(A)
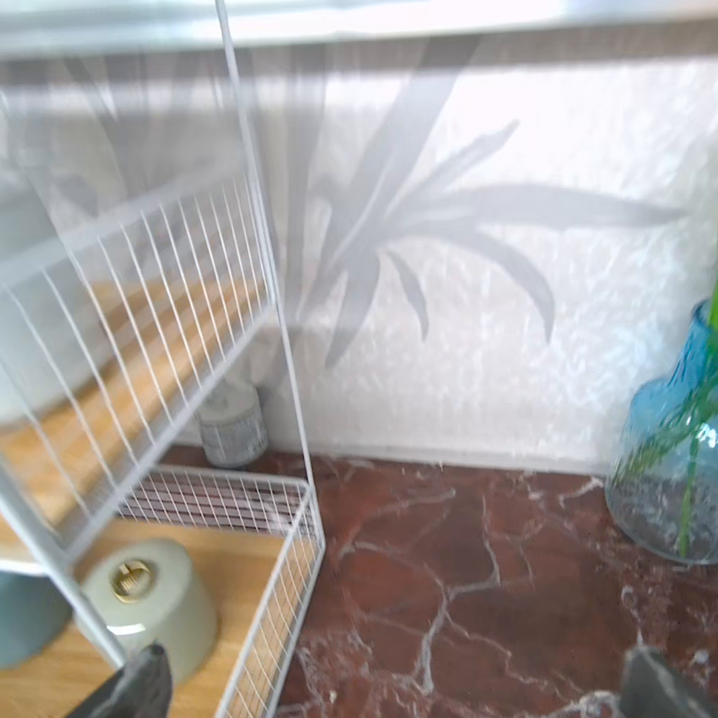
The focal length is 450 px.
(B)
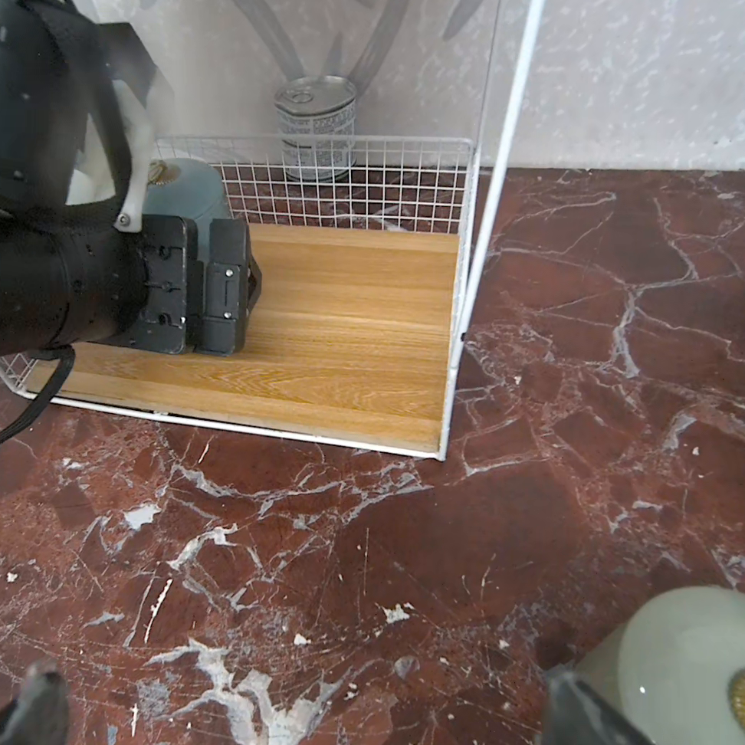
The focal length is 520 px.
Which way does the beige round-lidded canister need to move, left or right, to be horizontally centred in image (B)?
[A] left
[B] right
[A]
